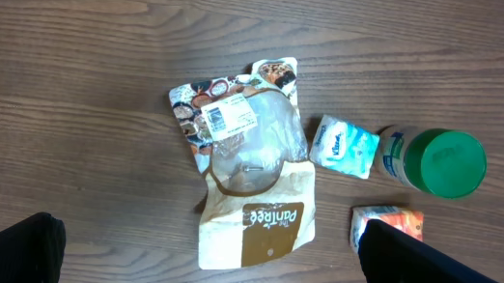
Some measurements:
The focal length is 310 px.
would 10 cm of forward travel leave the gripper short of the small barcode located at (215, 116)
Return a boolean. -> True
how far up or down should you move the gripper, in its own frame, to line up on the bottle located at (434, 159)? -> Down 89 mm
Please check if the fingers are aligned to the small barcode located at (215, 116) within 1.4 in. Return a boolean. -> False
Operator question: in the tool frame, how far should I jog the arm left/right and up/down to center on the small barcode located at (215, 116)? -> Right 6 mm and down 61 mm
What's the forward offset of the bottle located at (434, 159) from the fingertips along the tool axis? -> 177 mm
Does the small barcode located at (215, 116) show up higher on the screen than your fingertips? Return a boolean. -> True
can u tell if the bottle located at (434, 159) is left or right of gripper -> Right
